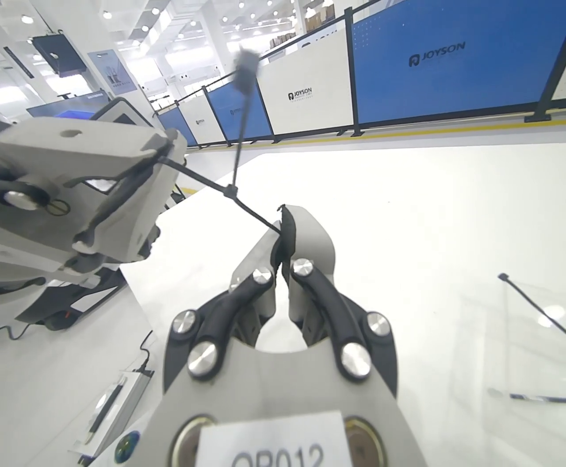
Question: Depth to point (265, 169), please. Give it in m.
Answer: Maybe 0.626 m.

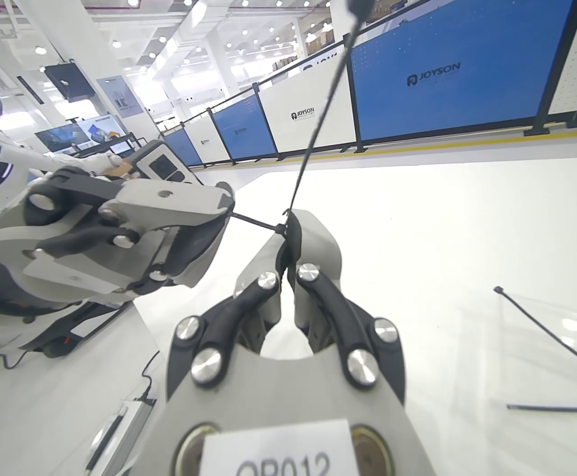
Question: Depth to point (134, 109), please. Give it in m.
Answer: Maybe 4.465 m.

